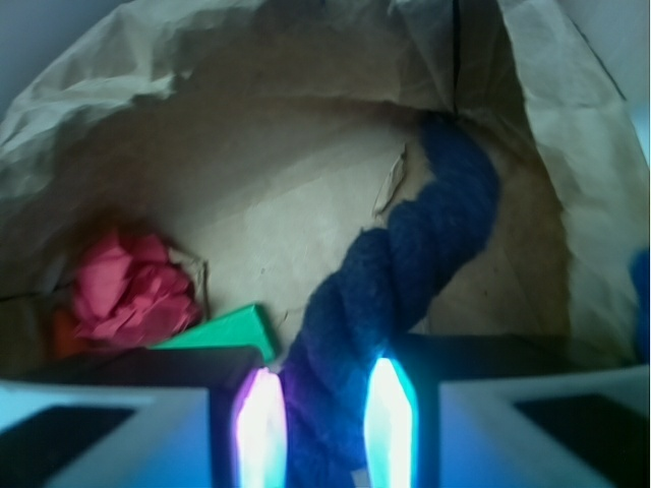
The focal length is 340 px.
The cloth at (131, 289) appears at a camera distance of 148 millimetres.
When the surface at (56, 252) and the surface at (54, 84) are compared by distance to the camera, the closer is the surface at (54, 84).
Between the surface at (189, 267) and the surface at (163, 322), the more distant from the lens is the surface at (189, 267).
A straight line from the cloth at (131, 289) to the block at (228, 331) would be 48 millimetres long.
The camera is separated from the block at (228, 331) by 161 millimetres.
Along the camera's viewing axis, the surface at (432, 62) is 101 millimetres out.
